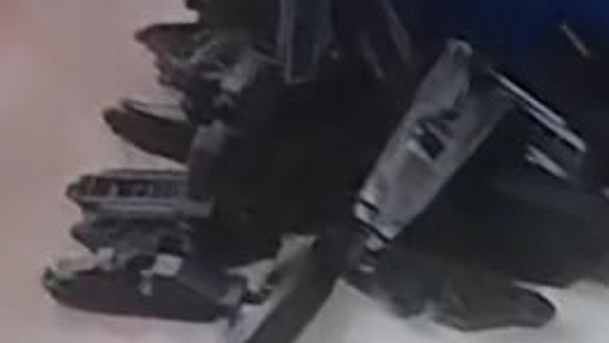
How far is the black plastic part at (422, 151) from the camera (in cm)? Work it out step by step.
Endpoints: (502, 83), (349, 259)
True size ≈ 8.7 cm
Size in pixels = √((502 − 349)² + (259 − 83)²) = 233 px
Focal length ≈ 1350 px
Depth = focal length × true size / size in pixels = 1350 × 8.7 / 233 = 50.4 cm
